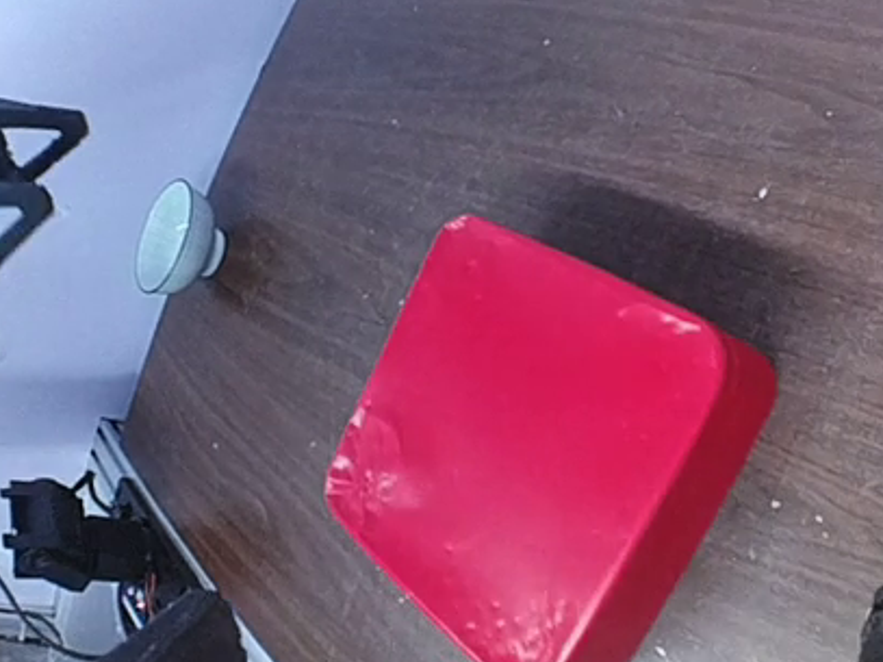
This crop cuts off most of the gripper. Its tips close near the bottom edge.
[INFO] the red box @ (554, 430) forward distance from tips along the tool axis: 0.191 metres
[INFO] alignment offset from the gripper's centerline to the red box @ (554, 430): right: 0.005 metres, down: 0.111 metres
